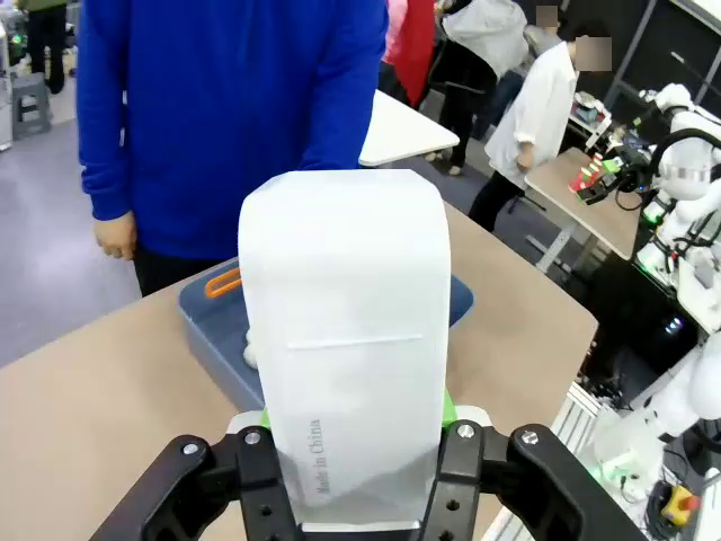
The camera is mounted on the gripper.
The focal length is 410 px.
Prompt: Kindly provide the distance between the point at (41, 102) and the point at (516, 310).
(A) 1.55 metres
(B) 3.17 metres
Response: (B)

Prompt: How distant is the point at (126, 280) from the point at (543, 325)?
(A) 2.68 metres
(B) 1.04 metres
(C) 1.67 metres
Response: (C)

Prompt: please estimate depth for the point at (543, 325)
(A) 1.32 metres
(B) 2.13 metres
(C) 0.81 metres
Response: (C)

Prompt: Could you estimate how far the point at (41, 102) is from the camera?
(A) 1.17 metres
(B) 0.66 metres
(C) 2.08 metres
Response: (C)

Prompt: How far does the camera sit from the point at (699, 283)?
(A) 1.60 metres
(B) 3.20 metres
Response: (A)

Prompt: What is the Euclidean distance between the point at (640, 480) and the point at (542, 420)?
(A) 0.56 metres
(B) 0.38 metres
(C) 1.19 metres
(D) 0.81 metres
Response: (B)

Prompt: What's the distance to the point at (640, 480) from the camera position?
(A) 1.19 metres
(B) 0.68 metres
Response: (B)

